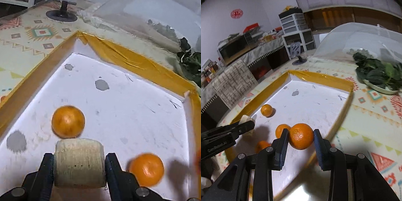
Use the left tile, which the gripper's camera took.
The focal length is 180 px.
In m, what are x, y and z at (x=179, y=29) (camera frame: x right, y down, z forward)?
(0.271, -0.240, 0.518)

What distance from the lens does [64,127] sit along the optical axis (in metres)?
0.164

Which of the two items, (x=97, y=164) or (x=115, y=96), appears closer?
(x=97, y=164)

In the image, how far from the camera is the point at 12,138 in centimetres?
15.9

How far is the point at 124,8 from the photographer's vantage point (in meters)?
0.437

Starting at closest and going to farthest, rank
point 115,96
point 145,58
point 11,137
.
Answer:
point 11,137, point 115,96, point 145,58

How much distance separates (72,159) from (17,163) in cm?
7.6

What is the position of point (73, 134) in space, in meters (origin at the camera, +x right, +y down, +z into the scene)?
(-0.026, 0.034, 0.172)

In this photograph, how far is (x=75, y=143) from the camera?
10.9 centimetres

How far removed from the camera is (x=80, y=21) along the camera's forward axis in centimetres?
42.3

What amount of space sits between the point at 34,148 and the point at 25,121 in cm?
3.4

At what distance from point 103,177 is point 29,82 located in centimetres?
12.7

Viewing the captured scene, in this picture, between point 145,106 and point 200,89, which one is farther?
point 200,89

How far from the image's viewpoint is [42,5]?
1.463ft

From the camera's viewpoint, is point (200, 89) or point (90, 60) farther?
point (200, 89)

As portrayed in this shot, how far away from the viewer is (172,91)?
302mm

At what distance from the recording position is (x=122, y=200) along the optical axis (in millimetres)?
74

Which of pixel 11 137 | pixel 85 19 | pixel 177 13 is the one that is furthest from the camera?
pixel 177 13

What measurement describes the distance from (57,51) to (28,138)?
0.122 m

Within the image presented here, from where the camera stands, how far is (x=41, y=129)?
17.8cm

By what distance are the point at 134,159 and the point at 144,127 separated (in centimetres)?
7.5

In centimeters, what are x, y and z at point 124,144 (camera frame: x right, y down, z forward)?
(2.9, 5.1, 20.1)

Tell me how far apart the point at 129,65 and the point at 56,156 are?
22.7cm
